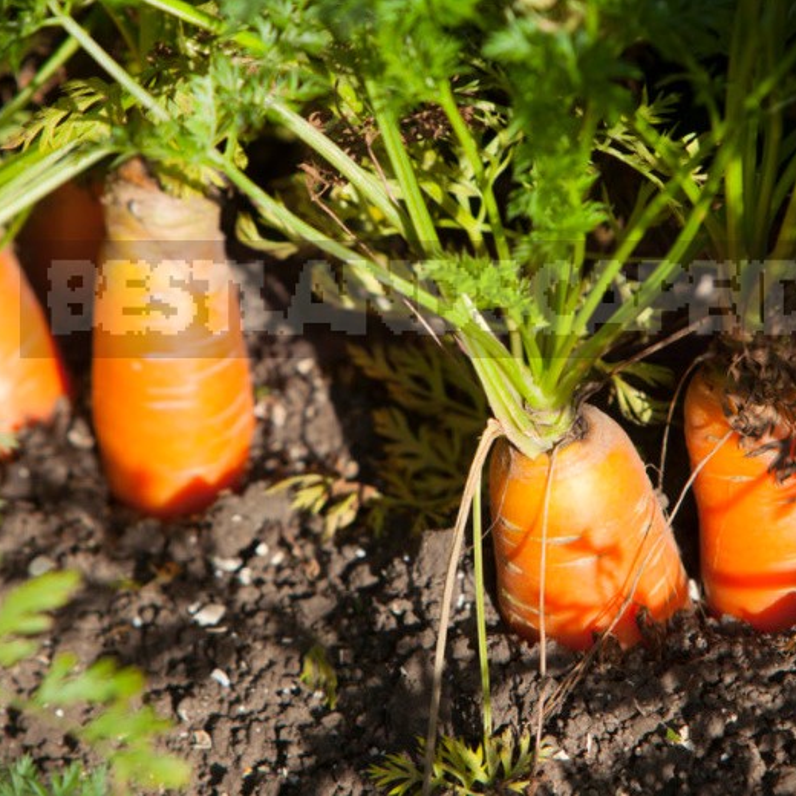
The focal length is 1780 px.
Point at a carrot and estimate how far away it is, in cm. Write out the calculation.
Position in the image: (169, 351)
Endpoints: (138, 161), (181, 513)
Apparent span = √((181 - 138)² + (513 - 161)²) = 355 px
Physical span ≈ 8.3 cm
Depth = focal length × physical span / apparent span = 1780 × 8.3 / 355 = 41.6 cm
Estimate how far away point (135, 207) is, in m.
0.395
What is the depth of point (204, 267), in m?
0.411
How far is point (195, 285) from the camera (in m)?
0.411
